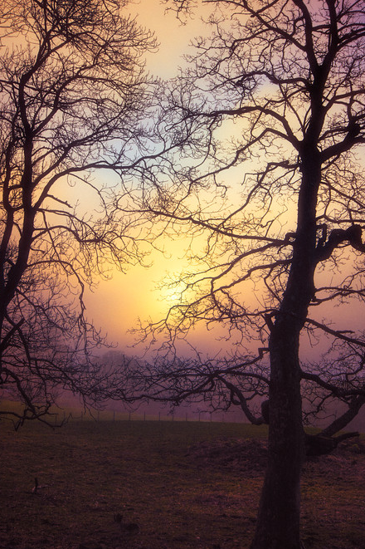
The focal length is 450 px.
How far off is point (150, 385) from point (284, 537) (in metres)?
2.72

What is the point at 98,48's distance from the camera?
6452 millimetres

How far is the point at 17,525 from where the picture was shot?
949cm

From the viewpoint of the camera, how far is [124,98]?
938 centimetres

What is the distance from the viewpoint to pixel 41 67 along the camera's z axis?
9.83 metres

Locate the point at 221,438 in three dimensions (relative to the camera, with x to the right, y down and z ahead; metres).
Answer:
(1.95, 8.14, 23.18)

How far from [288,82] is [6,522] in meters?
9.98

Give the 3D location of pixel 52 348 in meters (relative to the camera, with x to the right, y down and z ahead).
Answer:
(-2.13, 1.20, 7.63)

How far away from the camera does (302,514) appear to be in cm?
1185

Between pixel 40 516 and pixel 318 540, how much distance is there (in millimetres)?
5935

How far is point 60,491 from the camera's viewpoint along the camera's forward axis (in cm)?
1320

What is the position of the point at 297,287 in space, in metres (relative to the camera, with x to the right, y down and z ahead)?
(1.74, 0.20, 6.80)

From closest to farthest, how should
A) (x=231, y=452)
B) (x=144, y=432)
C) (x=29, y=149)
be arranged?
(x=29, y=149) → (x=231, y=452) → (x=144, y=432)

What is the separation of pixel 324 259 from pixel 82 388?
4.22 metres

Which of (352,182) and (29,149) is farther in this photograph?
(29,149)

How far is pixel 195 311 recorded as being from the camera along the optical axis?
24.3ft

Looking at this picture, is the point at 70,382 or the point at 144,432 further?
the point at 144,432

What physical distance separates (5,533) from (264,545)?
16.9ft

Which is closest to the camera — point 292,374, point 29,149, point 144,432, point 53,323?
point 292,374

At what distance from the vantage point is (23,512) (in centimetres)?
1054

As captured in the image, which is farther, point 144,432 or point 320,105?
point 144,432

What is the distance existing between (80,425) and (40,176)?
1974 centimetres

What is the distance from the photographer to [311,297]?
692 cm
